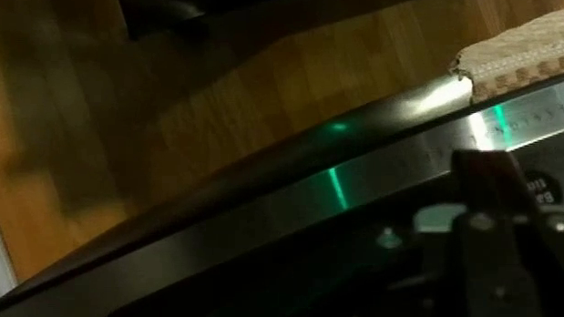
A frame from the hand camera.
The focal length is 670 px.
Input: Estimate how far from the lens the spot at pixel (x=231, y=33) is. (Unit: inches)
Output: About 43.5 inches
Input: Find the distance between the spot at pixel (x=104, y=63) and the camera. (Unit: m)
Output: About 1.135 metres
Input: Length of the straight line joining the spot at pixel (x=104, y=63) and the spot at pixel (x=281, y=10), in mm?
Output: About 304 millimetres
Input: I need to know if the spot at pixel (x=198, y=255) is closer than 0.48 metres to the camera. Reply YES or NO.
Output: YES
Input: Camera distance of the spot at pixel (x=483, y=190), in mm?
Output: About 139 millimetres
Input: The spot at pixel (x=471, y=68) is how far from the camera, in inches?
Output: About 14.7 inches
